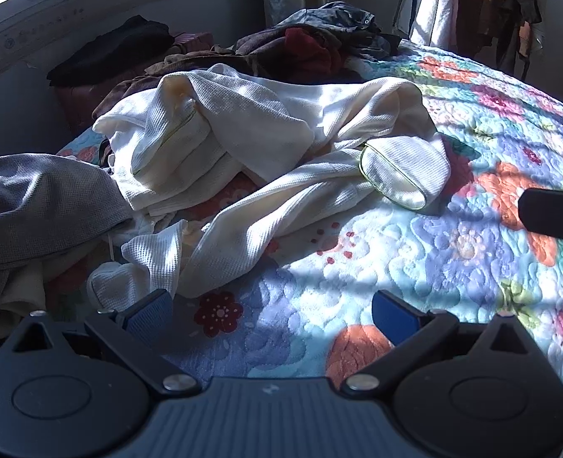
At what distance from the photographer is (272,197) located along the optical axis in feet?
1.138

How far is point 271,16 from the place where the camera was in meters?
1.119

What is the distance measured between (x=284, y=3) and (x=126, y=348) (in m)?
1.392

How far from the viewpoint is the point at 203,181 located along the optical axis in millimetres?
375

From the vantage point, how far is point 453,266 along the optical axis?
31.9 cm

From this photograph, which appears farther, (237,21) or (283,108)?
(237,21)

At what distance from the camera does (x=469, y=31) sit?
0.870m

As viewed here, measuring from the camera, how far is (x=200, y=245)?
307mm

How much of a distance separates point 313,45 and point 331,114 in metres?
0.217

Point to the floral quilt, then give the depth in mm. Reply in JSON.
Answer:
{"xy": [454, 254], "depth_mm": 327}

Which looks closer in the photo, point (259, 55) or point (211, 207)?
point (211, 207)

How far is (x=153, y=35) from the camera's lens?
61.2cm

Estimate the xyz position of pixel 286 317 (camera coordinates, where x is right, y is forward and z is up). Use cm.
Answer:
(0.5, 29.8, -8.7)

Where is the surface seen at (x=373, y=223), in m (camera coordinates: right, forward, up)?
(0.110, 0.362, 0.006)

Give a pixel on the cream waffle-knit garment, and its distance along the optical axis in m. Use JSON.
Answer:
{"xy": [266, 149], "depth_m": 0.368}

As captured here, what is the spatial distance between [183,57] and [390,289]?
19.03 inches

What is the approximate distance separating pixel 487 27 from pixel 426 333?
1.321m

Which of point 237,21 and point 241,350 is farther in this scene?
point 237,21

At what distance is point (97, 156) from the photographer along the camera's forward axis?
0.477 metres
